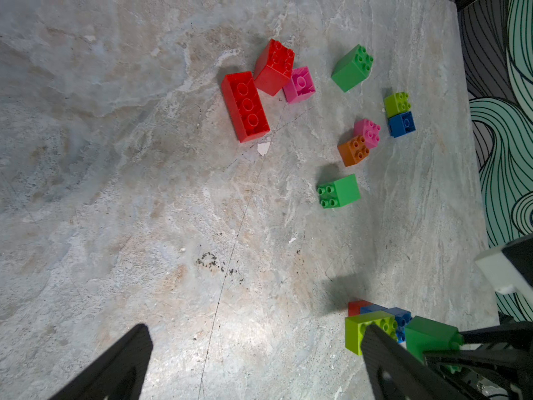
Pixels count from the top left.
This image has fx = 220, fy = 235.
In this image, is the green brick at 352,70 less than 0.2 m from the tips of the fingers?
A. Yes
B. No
B.
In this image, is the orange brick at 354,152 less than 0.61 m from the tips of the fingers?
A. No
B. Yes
B.
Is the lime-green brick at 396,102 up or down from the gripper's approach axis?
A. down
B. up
B.
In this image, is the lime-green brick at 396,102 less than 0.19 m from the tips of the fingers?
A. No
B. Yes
A.
